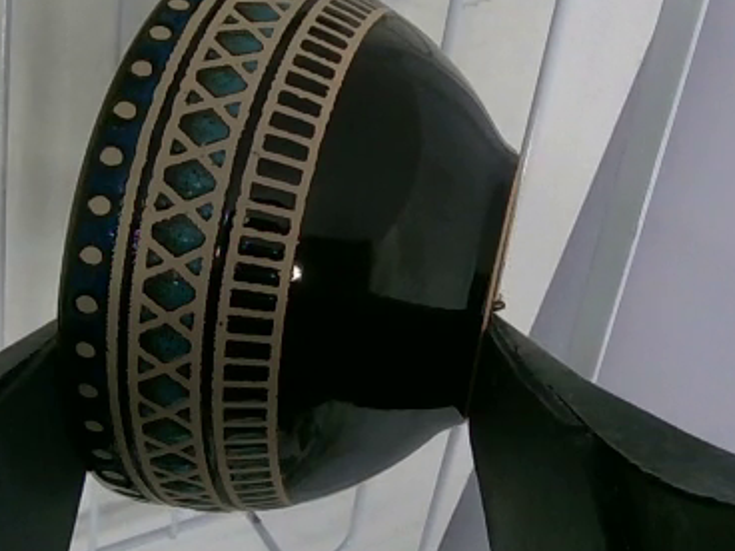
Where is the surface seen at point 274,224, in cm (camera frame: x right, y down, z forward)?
(-1.3, -0.7, 10.7)

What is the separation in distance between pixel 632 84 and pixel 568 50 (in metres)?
0.06

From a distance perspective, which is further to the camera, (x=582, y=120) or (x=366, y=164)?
(x=582, y=120)

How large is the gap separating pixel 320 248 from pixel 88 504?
0.674 feet

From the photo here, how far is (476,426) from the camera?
140 millimetres

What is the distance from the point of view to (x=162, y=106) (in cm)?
10.7

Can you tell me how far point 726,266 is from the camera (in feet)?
1.24

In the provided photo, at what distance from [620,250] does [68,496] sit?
14.2 cm

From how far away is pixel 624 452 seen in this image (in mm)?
84

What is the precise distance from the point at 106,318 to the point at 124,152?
23 millimetres

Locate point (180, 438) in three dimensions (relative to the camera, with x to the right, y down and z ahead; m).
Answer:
(-0.028, 0.024, 0.116)

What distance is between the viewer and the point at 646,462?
81 millimetres

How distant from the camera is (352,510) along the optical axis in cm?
37.2

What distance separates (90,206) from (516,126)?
25.6cm

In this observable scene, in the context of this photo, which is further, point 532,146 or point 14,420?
point 532,146

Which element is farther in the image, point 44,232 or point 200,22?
point 44,232

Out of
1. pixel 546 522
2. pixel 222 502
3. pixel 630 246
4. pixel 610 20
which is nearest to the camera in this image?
pixel 546 522

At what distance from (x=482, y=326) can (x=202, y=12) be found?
6.6 cm

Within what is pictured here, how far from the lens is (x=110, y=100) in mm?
109

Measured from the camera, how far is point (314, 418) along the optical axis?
11.9cm

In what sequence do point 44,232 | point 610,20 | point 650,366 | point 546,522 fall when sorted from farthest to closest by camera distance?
point 650,366, point 610,20, point 44,232, point 546,522

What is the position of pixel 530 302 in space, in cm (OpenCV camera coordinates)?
(8.0, 1.3, 39.7)

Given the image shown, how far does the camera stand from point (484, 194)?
0.416 ft
